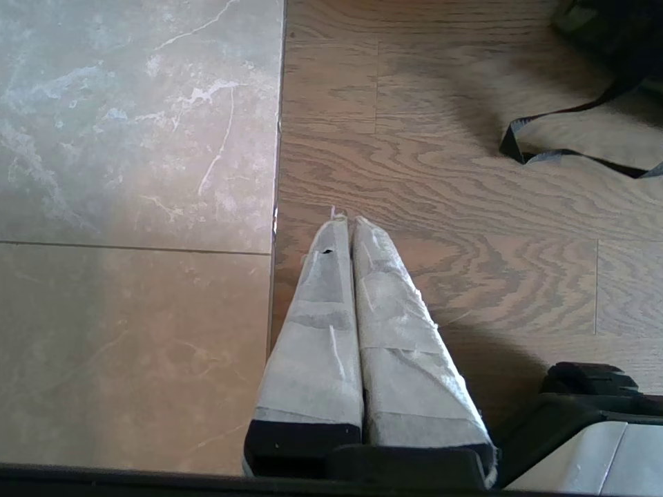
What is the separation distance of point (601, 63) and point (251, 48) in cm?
47.5

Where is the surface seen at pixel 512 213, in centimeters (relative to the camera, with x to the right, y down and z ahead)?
(24.2, -4.6, 61.6)

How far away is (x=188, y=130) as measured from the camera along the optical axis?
1.956ft

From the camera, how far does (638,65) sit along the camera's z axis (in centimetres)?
52.6

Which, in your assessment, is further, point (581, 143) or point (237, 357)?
point (581, 143)

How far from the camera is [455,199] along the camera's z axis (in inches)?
24.15

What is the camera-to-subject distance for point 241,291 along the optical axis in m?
0.58

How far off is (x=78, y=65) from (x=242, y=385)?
48.3 cm

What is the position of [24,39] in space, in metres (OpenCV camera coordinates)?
(-0.417, -0.284, 0.592)

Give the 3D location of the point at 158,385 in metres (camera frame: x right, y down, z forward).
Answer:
(-0.224, 0.178, 0.571)

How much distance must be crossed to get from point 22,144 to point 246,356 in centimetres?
41.4

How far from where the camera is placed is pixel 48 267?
0.57m

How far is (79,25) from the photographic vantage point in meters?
0.60

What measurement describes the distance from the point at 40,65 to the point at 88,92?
7.7 centimetres

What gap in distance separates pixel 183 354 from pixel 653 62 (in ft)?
2.10

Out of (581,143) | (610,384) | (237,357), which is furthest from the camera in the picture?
(581,143)

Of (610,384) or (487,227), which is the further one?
(487,227)

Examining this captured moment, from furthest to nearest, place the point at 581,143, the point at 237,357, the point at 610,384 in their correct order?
the point at 581,143, the point at 237,357, the point at 610,384

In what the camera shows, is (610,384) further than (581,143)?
No

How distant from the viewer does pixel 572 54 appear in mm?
625

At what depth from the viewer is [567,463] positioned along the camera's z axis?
38.5 cm

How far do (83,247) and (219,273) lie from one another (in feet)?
0.60

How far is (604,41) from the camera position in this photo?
55.3 cm
